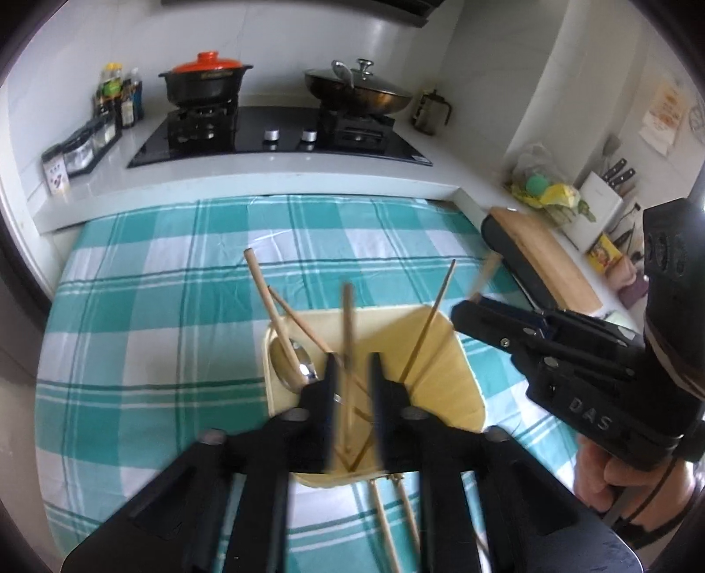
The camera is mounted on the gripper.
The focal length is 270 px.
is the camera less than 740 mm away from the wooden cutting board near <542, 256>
Yes.

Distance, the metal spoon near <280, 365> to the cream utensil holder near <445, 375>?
139 mm.

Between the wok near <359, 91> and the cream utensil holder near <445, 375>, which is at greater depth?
The wok.

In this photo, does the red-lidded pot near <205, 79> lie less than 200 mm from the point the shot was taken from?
No.

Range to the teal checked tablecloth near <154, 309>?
295 mm.

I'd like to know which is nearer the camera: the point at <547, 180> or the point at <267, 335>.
The point at <267, 335>.

